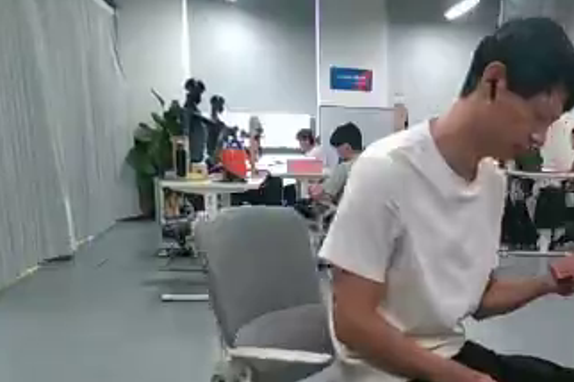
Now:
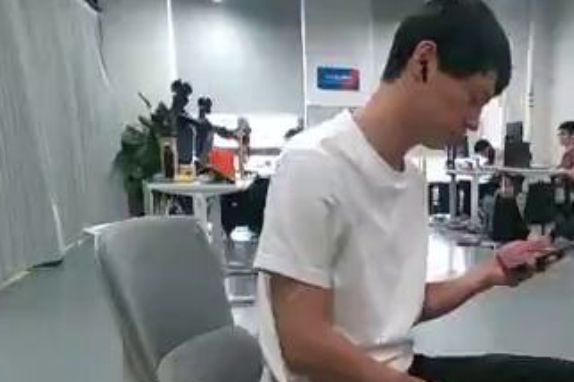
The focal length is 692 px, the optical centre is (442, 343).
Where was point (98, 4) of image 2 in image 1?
[114, 2]
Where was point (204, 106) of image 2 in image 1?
[216, 104]
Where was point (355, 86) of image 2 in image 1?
[368, 87]
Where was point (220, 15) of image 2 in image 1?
[235, 14]
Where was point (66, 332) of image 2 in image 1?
[76, 328]
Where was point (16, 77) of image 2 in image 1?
[32, 73]
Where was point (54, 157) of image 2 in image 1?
[67, 153]
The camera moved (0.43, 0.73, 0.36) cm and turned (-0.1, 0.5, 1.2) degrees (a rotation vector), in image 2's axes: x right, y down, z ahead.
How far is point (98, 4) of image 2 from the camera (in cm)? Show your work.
In image 1: (114, 2)
Lens distortion: small
Corrected for the turn = (114, 2) rotated by (0.1, -0.5, -1.2) degrees = (99, 6)
Shift in y = 6 - 4 = 2 px, too small to triangulate
Depth by eye ≈ 581.6 cm
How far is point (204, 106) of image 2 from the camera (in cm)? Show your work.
In image 1: (216, 104)
Lens distortion: small
Corrected for the turn = (216, 104) rotated by (0.1, -0.5, -1.2) degrees = (204, 107)
Shift in y = 107 - 106 = 1 px, too small to triangulate
Depth by eye ≈ 571.9 cm
